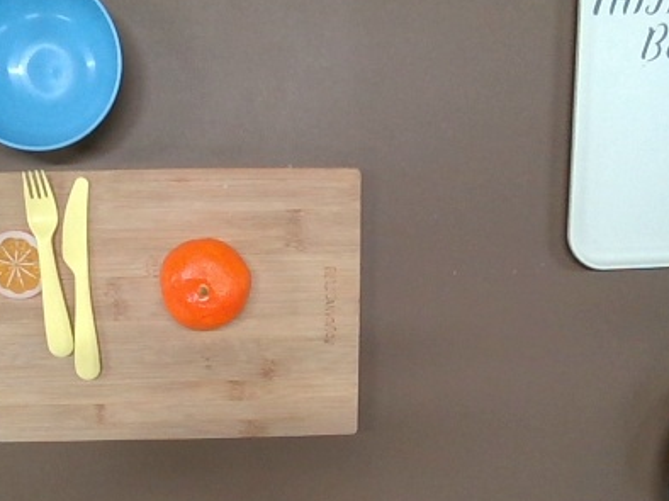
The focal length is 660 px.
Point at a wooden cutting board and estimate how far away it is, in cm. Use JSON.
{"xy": [272, 372], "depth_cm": 58.8}
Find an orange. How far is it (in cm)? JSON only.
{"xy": [204, 274], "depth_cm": 51.6}
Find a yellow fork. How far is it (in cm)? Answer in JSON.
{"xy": [43, 214], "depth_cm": 55.1}
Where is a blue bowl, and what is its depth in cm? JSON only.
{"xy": [31, 41], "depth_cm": 53.0}
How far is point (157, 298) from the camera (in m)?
0.57
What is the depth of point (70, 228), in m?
0.56
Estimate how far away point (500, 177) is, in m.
0.58
